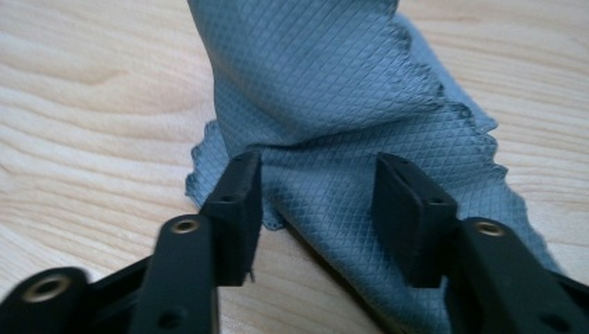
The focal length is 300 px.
[INFO] measured depth of point (200, 191) (inches): 4.6
[INFO] estimated 3D distance, point (200, 191) to point (239, 95) (inches): 1.6
[INFO] camera range to point (35, 202) (inches): 5.0
[INFO] nearer of point (136, 220) and point (288, 31): point (288, 31)
